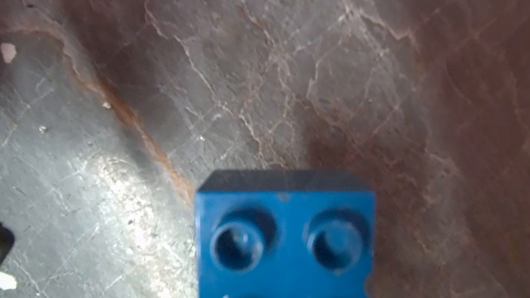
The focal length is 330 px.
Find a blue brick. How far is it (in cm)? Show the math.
Location: (284, 225)
Opposite edges: (198, 270), (371, 270)
Size in pixels = 371 - 198 = 173 px
True size ≈ 3.1 cm
Distance from the camera = focal length * true size / size in pixels = 330 * 3.1 / 173 = 5.9 cm
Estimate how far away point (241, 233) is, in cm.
5.9
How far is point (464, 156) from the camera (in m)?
0.122
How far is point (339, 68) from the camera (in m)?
0.118
